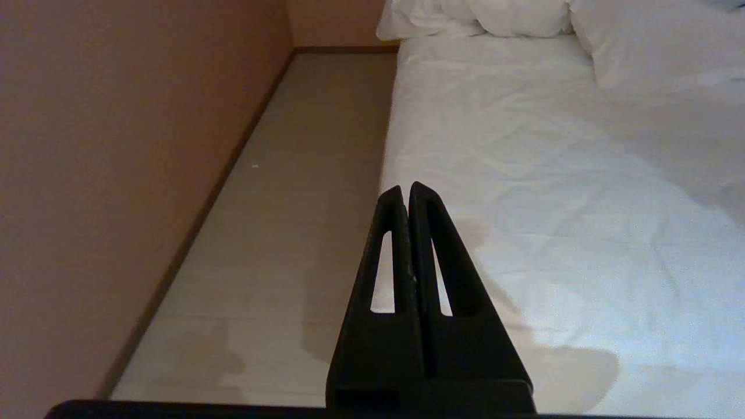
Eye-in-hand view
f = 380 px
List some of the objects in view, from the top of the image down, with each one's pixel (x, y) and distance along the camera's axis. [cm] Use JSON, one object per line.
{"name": "white pillow", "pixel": [635, 46], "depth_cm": 85.4}
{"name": "white bed", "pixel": [606, 234], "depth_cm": 55.4}

